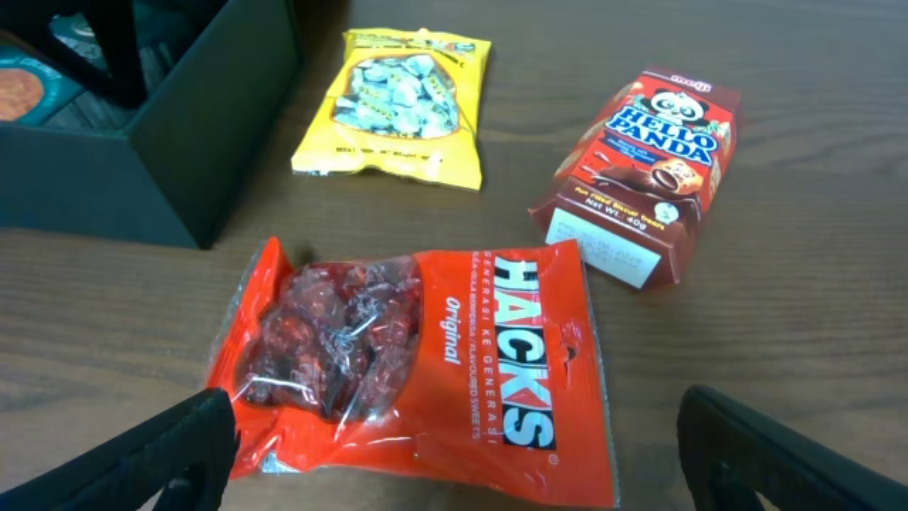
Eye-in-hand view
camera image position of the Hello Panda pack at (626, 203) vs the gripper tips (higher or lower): Higher
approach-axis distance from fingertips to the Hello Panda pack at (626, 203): 139 millimetres
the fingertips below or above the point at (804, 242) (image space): Below
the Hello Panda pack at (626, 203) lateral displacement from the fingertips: Right: 84 millimetres
